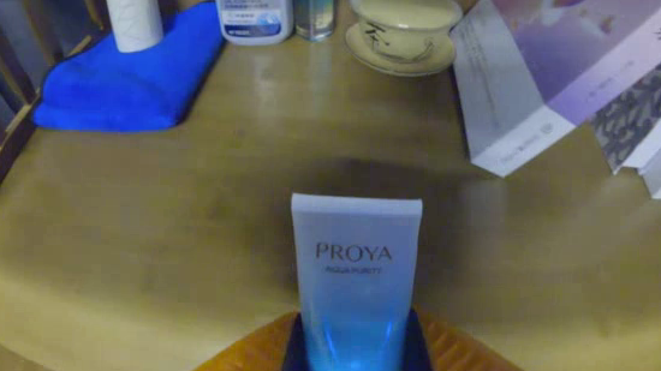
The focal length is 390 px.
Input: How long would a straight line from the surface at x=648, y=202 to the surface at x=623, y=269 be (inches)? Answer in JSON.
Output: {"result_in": 3.2}
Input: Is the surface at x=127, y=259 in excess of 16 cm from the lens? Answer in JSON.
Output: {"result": true}
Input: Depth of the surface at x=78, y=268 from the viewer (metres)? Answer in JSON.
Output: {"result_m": 0.213}
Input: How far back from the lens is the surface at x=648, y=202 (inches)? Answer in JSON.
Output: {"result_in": 9.6}
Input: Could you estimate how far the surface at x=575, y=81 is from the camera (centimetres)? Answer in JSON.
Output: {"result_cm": 17.0}
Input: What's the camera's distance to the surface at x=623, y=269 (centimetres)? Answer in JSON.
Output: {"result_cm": 21.4}
